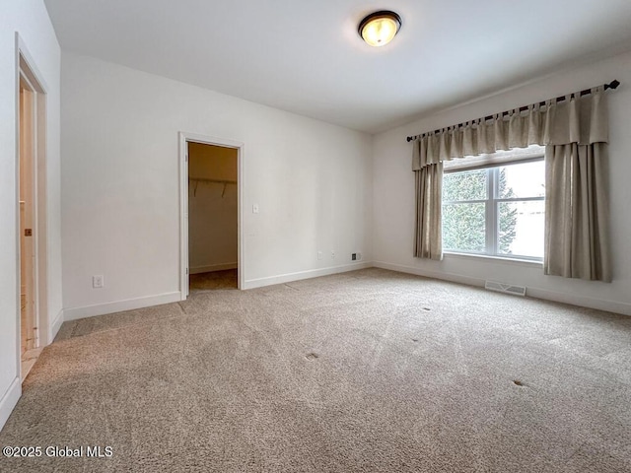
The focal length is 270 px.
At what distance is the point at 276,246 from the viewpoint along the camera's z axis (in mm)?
4191

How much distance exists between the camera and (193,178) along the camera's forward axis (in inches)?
198

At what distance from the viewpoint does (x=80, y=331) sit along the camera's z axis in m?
2.40

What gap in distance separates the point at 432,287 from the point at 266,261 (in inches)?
95.8

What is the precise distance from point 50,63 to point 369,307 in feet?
12.1

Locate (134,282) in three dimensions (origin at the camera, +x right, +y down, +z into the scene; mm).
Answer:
(-1987, 504, 3004)

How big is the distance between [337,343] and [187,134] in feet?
9.64

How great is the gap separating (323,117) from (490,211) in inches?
115

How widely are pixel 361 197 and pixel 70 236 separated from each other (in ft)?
14.1

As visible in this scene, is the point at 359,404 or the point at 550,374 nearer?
the point at 359,404

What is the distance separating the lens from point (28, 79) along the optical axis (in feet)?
6.31

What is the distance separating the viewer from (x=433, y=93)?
3633 mm

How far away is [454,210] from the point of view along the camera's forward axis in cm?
433

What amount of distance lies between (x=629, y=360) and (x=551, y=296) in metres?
1.50

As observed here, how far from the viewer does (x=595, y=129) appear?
2828 mm

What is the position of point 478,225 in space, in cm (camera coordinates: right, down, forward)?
(241, -17, 403)

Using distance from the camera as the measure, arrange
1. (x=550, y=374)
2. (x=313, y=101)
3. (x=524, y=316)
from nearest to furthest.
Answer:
1. (x=550, y=374)
2. (x=524, y=316)
3. (x=313, y=101)

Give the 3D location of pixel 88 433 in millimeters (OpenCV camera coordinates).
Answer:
(-1038, 898, 1249)

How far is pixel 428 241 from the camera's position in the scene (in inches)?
173

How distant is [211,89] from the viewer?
3480mm

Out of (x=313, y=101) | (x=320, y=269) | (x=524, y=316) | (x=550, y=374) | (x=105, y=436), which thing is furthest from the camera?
(x=320, y=269)

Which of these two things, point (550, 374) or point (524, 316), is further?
point (524, 316)

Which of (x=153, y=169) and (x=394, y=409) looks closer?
(x=394, y=409)
